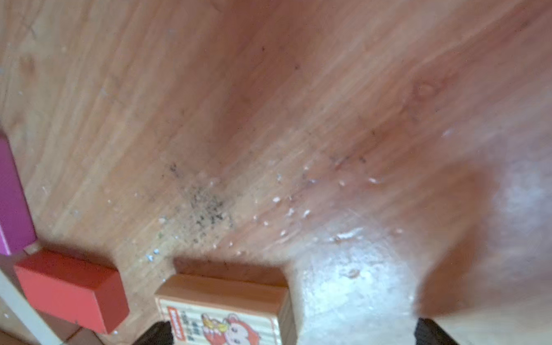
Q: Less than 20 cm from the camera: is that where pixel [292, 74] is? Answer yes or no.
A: Yes
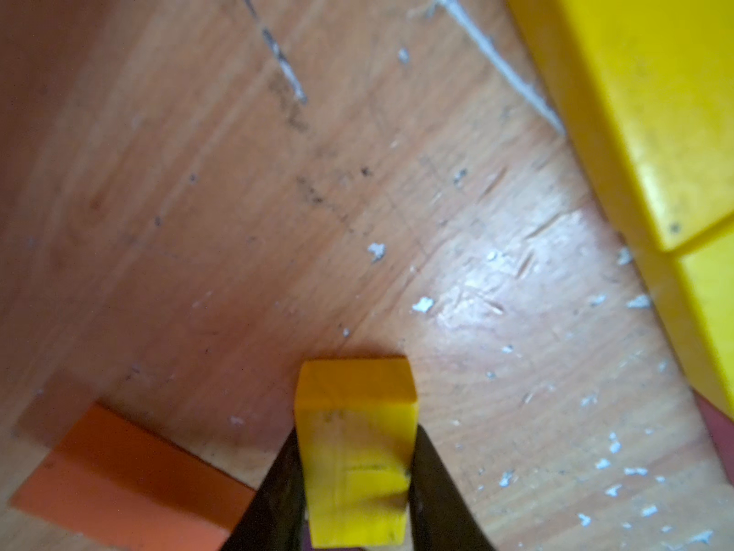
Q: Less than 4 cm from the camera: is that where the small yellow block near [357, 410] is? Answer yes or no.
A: No
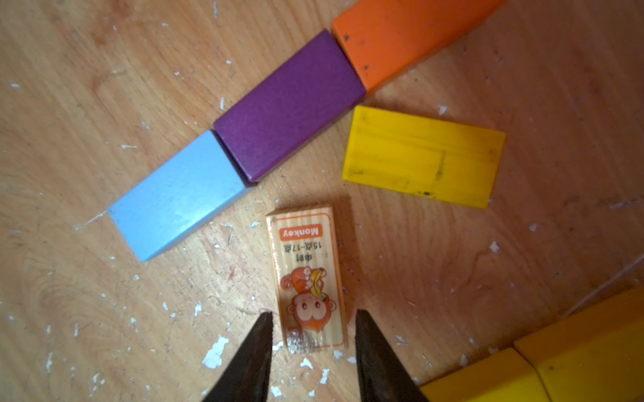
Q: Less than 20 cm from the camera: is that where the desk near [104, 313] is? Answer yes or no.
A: Yes
